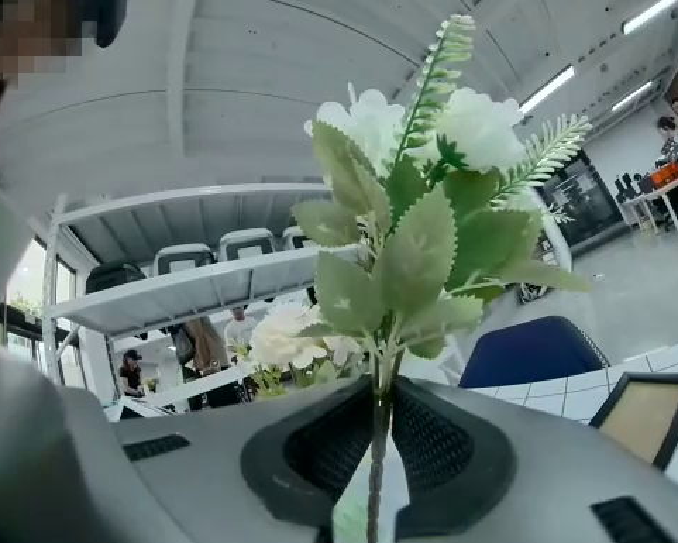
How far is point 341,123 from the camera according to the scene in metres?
0.10

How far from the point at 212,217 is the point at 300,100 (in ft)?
4.38

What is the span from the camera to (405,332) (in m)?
0.09

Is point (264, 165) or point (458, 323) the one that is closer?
point (458, 323)

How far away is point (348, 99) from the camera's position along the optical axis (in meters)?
1.75

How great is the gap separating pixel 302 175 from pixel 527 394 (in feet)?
8.30

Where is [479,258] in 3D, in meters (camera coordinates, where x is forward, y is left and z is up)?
(0.086, -0.066, 0.006)

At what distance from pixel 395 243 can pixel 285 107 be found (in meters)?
2.22

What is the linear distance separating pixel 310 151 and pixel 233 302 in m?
1.71

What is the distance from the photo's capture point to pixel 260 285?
4.149ft

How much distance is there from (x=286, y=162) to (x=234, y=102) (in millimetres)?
762

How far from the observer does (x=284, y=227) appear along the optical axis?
5.272 ft

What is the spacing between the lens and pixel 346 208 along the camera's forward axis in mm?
102

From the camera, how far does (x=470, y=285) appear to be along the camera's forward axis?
89 mm

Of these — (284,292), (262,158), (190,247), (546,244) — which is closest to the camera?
(190,247)

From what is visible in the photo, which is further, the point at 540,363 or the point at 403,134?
the point at 540,363

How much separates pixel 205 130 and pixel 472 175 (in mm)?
2267

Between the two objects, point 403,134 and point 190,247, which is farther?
point 190,247

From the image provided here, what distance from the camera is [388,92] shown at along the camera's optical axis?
173.4 cm

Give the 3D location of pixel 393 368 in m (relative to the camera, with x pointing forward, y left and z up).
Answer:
(0.096, -0.026, -0.048)

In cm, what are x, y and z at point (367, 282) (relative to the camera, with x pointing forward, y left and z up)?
(9.1, -1.2, -0.5)

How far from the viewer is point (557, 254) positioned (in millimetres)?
2713

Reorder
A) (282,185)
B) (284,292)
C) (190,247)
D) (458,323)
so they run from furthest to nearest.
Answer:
(284,292), (282,185), (190,247), (458,323)
